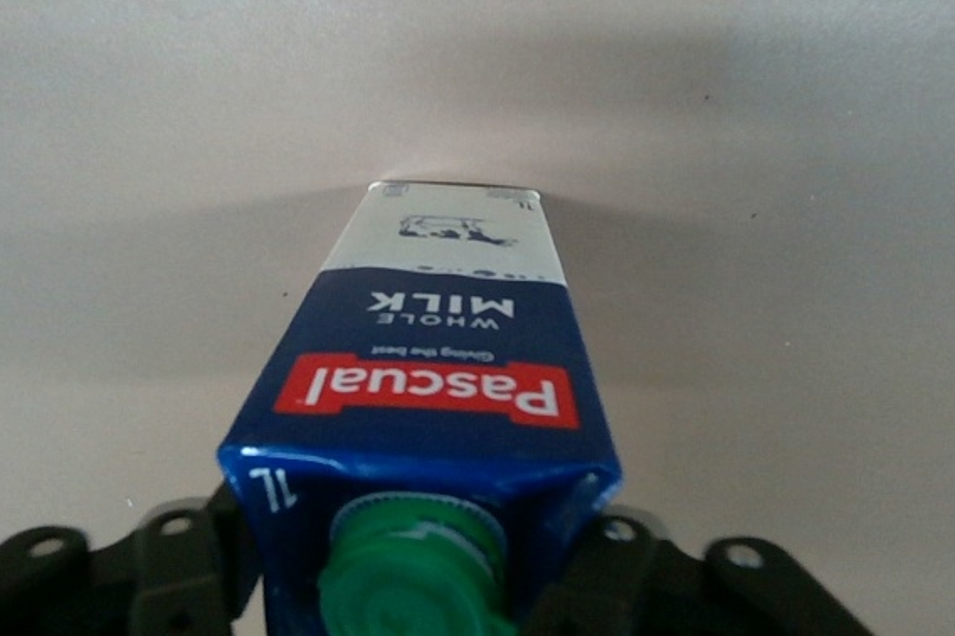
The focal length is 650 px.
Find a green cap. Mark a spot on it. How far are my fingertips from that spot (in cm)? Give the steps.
Where the fingertips would meet: at (415, 487), depth ≈ 16.4 cm
Green cap: at (414, 569), depth ≈ 10.7 cm
Forward = object depth - fingertip depth = 10.7 - 16.4 = -5.7 cm
Right of the fingertips ≈ 0.4 cm
Down from the fingertips ≈ -0.8 cm
Distance = sqrt(forward^2 + right^2 + down^2) = sqrt((-5.7)^2 + 0.4^2 + (-0.8)^2) = 5.8 cm
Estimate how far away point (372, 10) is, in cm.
26.5
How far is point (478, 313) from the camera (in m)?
0.165
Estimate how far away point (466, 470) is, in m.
0.113
